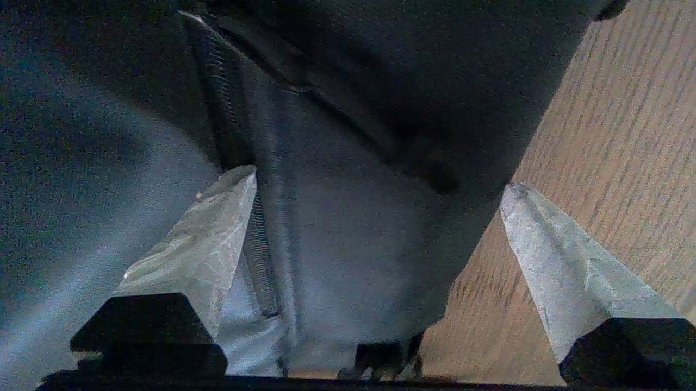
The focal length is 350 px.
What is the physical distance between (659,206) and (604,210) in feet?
0.12

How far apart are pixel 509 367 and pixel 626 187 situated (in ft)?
0.74

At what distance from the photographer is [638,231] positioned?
0.27 meters

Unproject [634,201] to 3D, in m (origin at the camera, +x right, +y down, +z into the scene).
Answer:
(0.207, 0.001, 0.254)

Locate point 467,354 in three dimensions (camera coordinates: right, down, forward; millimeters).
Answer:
(119, 155, 354)

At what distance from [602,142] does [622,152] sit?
1.7cm

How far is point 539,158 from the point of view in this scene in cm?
22.6

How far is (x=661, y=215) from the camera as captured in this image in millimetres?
261

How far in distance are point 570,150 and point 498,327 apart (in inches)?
7.19

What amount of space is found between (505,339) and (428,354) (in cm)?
7.6

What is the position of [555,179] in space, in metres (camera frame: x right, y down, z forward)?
(0.142, -0.014, 0.242)

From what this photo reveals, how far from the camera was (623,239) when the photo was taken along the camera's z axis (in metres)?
0.28

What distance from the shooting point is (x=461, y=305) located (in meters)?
0.31

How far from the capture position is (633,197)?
25.3 cm

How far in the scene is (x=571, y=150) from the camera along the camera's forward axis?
0.23 m

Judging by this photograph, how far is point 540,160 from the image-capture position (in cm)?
22.8

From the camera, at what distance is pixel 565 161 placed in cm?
23.4
